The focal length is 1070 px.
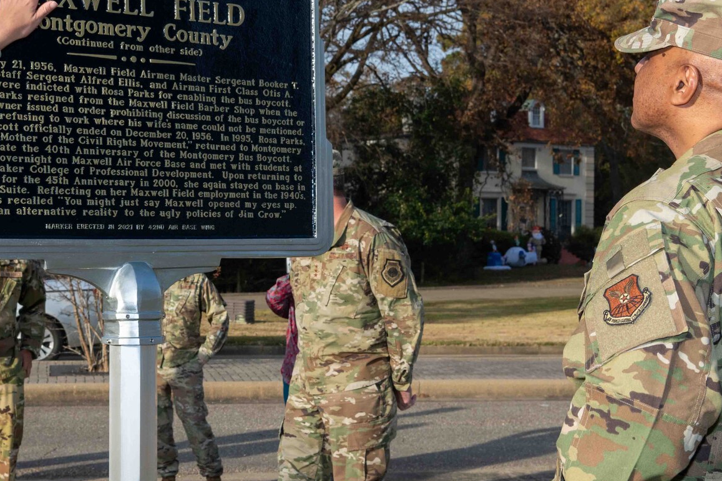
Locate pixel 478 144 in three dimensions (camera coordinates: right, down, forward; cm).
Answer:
(365, -301, 3367)

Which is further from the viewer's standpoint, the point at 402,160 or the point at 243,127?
the point at 402,160

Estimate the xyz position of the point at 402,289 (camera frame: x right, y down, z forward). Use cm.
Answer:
(18, 21, 463)

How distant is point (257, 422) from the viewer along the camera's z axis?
33.2 ft

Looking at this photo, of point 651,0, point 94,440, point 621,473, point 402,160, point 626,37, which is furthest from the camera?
point 402,160

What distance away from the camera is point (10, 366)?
224 inches

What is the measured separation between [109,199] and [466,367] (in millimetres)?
10806

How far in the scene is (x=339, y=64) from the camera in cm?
2456

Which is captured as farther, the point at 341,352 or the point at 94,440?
the point at 94,440

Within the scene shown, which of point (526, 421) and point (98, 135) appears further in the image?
point (526, 421)

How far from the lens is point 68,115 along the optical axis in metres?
3.45

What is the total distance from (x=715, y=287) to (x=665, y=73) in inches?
21.3

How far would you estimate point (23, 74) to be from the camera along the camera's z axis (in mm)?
3367

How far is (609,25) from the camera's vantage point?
25712mm

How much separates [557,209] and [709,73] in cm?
5155

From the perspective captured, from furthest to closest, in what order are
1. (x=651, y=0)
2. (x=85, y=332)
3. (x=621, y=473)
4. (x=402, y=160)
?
(x=402, y=160) → (x=651, y=0) → (x=85, y=332) → (x=621, y=473)

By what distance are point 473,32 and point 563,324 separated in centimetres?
1038

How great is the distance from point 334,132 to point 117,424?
2261 cm

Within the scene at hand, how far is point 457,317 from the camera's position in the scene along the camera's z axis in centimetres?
2148

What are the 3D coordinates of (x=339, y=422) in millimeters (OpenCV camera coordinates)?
(-93, 753, 4452)

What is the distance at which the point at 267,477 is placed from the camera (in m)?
7.91

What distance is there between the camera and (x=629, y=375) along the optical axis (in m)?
2.13

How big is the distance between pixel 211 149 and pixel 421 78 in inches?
1061
